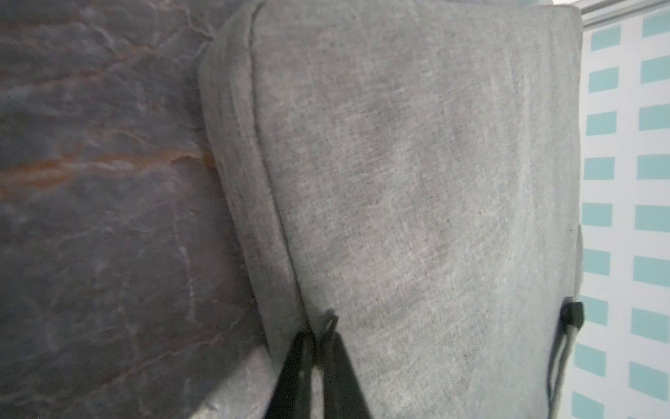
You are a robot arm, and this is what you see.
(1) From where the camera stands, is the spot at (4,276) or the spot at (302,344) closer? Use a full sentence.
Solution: Weighing the spot at (4,276) against the spot at (302,344) for camera distance, the nearer is the spot at (4,276).
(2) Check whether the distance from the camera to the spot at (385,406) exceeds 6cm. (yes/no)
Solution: Yes.
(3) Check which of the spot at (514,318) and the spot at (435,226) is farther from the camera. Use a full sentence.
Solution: Of the spot at (514,318) and the spot at (435,226), the one with the larger depth is the spot at (514,318).
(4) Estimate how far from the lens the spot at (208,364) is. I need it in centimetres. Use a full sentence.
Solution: The picture puts the spot at (208,364) at a depth of 8.8cm.
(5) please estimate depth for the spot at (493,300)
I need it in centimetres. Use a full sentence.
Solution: In camera coordinates, the spot at (493,300) has a depth of 15.9cm.
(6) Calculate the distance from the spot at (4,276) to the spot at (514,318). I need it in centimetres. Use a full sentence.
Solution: The segment joining the spot at (4,276) and the spot at (514,318) has a length of 23.0cm.
